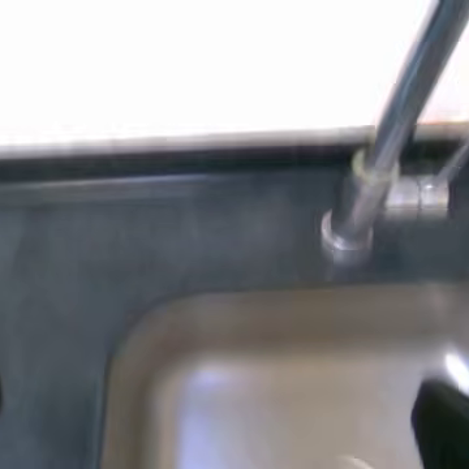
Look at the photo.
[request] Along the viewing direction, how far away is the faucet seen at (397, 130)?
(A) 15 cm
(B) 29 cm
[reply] B
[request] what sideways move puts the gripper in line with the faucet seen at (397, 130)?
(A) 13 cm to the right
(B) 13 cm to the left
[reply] A
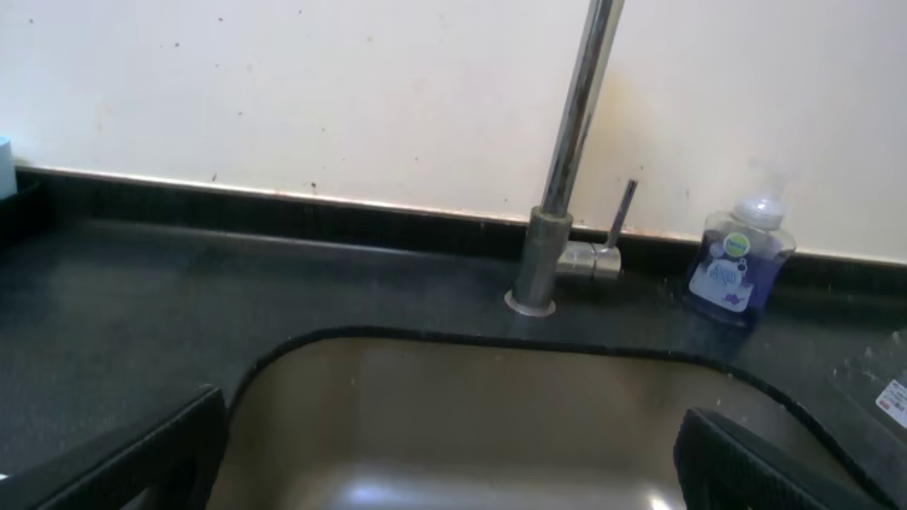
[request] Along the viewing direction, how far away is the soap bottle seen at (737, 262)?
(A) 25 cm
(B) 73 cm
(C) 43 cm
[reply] C
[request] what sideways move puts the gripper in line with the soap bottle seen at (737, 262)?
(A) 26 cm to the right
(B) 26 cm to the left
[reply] A
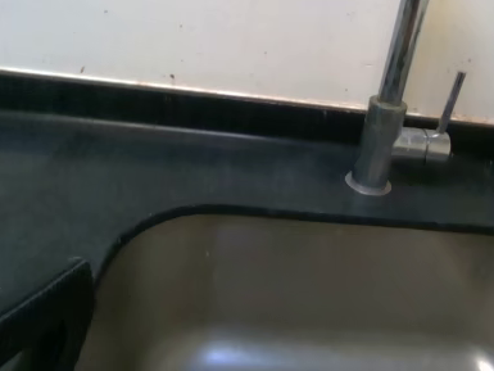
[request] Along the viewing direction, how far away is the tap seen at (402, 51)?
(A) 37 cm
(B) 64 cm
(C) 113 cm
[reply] A
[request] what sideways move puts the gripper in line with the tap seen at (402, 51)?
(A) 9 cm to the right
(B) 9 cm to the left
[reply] A
